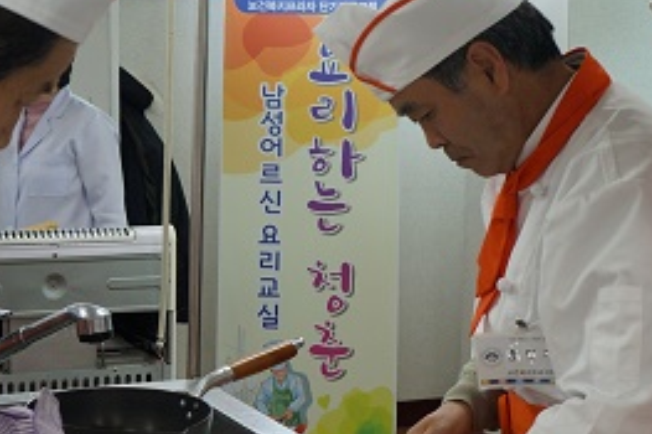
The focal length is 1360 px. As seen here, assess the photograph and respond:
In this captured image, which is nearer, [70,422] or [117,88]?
[70,422]

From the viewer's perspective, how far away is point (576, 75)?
209 cm

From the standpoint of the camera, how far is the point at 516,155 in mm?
2163

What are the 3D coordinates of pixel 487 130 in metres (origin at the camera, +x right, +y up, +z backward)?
(0.25, 0.14, -2.15)

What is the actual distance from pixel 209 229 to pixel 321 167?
0.77 meters

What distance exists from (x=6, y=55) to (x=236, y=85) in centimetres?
445

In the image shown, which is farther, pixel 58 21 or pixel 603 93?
pixel 603 93

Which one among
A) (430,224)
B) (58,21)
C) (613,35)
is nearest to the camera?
(58,21)

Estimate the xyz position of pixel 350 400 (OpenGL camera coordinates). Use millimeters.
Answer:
(102, -777, -5771)

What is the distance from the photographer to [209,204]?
20.9 feet

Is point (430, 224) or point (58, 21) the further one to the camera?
point (430, 224)

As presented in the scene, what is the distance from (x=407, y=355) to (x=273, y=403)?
1389 millimetres

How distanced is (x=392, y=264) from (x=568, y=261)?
3899 millimetres

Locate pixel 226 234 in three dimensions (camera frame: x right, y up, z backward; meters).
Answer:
(-0.42, -0.07, -5.71)

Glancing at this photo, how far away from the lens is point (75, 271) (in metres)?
2.81

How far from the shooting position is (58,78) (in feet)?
4.45

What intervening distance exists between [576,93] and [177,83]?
14.2 feet

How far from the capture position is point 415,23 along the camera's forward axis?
2097 mm

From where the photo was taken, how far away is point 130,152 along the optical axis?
5752 millimetres

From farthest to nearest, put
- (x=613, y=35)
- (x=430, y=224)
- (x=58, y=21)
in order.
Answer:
(x=430, y=224) > (x=613, y=35) > (x=58, y=21)

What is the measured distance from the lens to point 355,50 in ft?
7.19

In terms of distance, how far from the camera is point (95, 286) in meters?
2.81

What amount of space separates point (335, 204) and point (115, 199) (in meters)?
1.23
